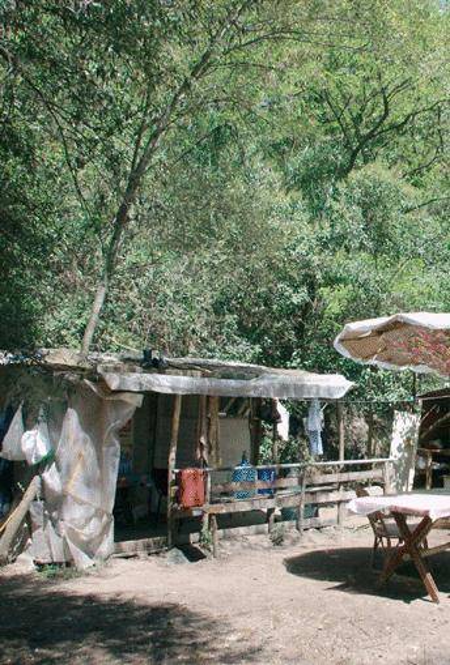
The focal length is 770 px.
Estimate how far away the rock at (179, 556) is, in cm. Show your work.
Edges: (166, 559), (188, 559)
Real span ≈ 25.7 cm
Span in the image = 188 - 166 = 22 px
Distance from the camera = focal length · real span / span in the image = 770 · 25.7 / 22 = 899.5 cm
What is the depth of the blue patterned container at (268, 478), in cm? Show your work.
Edges: (266, 467), (266, 494)
Real span ≈ 37.9 cm
Span in the image = 494 - 467 = 27 px
Distance from the camera = focal length · real span / span in the image = 770 · 37.9 / 27 = 1080.9 cm
